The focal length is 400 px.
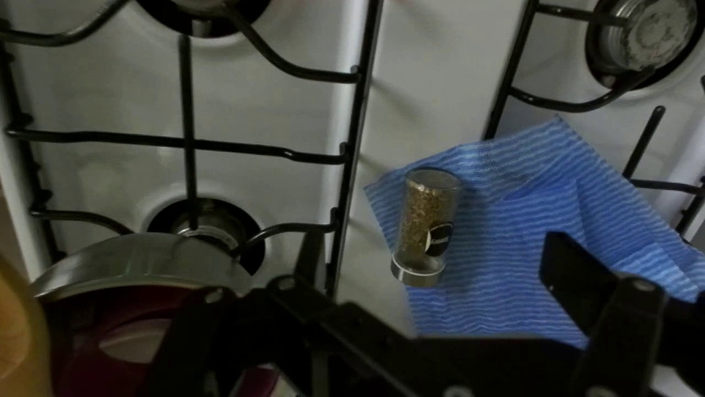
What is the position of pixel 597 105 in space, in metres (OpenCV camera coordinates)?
(0.172, -0.067, 0.287)

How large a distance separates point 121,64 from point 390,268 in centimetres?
25.4

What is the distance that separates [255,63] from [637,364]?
280 mm

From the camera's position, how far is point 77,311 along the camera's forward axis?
238 millimetres

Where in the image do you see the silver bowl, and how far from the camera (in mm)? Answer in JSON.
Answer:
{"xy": [144, 254], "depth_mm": 222}

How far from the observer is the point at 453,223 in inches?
12.27

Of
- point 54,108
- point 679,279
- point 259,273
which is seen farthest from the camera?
point 259,273

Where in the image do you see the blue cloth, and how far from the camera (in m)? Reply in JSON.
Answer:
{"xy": [512, 275], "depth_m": 0.351}

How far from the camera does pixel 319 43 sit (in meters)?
0.290

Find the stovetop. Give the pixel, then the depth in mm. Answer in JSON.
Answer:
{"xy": [435, 72], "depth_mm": 292}

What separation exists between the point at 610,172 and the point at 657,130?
0.332 feet

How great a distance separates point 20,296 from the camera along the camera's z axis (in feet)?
0.564

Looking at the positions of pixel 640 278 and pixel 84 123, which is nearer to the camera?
pixel 640 278

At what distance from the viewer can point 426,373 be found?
0.073m

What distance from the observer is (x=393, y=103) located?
0.979ft

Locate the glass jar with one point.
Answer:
(427,220)

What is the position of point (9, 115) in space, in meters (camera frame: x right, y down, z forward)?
(-0.226, -0.055, 0.265)

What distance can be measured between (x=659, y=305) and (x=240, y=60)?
0.905 ft

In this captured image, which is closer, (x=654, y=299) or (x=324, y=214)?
(x=654, y=299)

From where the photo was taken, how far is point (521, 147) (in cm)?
29.8

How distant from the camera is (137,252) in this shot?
0.222 m
